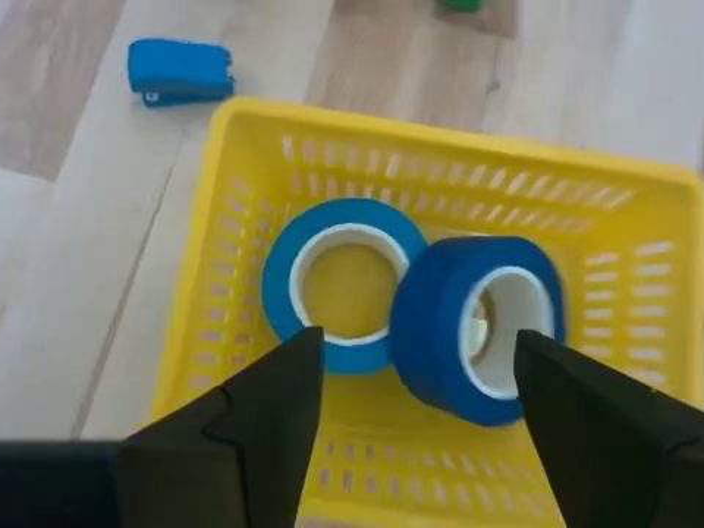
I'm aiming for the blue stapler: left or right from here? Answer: left
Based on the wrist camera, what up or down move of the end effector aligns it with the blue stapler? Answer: up 6.2cm
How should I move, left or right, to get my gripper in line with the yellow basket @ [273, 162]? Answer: left
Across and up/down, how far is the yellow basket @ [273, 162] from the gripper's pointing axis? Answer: left 4.4cm; up 3.3cm
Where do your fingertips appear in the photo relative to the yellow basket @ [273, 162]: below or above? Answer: below
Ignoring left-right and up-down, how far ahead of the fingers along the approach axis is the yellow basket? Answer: around 6.4cm
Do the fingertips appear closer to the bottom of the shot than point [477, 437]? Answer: no
